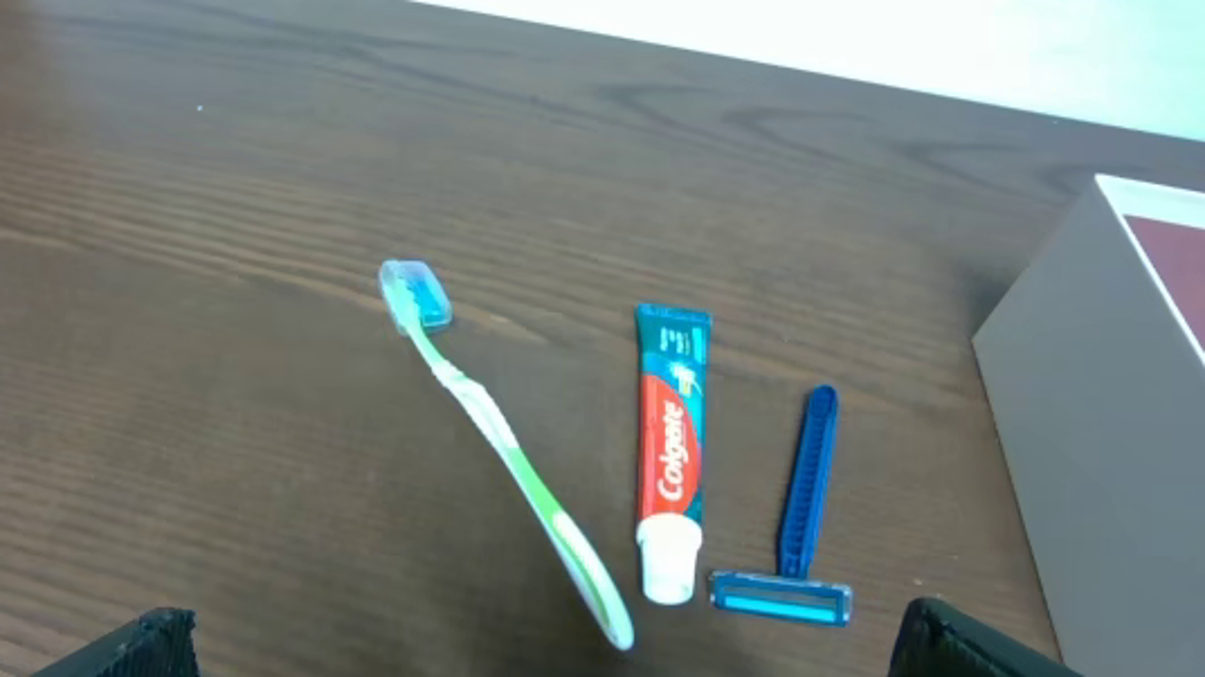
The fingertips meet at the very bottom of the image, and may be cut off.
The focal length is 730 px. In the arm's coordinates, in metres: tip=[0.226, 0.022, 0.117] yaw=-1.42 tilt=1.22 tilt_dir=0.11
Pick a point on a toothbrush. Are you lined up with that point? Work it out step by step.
Toothbrush: pixel (414, 293)
Spot straight below the gripper: below the picture
Gap right in the picture ≈ -0.038 m
Gap up in the picture ≈ 0.206 m
Picture right, in the arm's axes = (cos(yaw), sin(yaw)) = (cos(-1.42), sin(-1.42)) = (0.150, -0.989)
Picture up, in the arm's axes = (-sin(yaw), cos(yaw)) = (0.989, 0.150)
Move = gap right × picture right + gap up × picture up = -0.038 × (0.150, -0.989) + 0.206 × (0.989, 0.150) = (0.198, 0.068) m
Target = tip + move = (0.226, 0.022) + (0.198, 0.068) = (0.424, 0.090) m
Length of the move = √(0.198² + 0.068²) = 0.209 m
Lined up (within 0.02 m)? 0.209 ≥ 0.02, so no
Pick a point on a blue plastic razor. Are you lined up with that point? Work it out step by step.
Blue plastic razor: pixel (783, 597)
Spot straight below the gripper: below the picture
Gap right in the picture ≈ 0.099 m
Gap up in the picture ≈ 0.076 m
Picture right, in the arm's axes = (cos(yaw), sin(yaw)) = (cos(-1.42), sin(-1.42)) = (0.150, -0.989)
Picture up, in the arm's axes = (-sin(yaw), cos(yaw)) = (0.989, 0.150)
Move = gap right × picture right + gap up × picture up = 0.099 × (0.150, -0.989) + 0.076 × (0.989, 0.150) = (0.090, -0.087) m
Target = tip + move = (0.226, 0.022) + (0.090, -0.087) = (0.316, -0.065) m
Length of the move = √(0.090² + (-0.087)²) = 0.125 m
Lined up (within 0.02 m)? 0.125 ≥ 0.02, so no
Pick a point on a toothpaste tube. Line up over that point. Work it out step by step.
Toothpaste tube: pixel (673, 329)
Spot straight below the gripper: below the picture
Gap right in the picture ≈ 0.074 m
Gap up in the picture ≈ 0.196 m
Picture right, in the arm's axes = (cos(yaw), sin(yaw)) = (cos(-1.42), sin(-1.42)) = (0.150, -0.989)
Picture up, in the arm's axes = (-sin(yaw), cos(yaw)) = (0.989, 0.150)
Move = gap right × picture right + gap up × picture up = 0.074 × (0.150, -0.989) + 0.196 × (0.989, 0.150) = (0.205, -0.044) m
Target = tip + move = (0.226, 0.022) + (0.205, -0.044) = (0.431, -0.022) m
Length of the move = √(0.205² + (-0.044)²) = 0.210 m
Lined up before moving (within 0.02 m)? 0.210 ≥ 0.02, so no
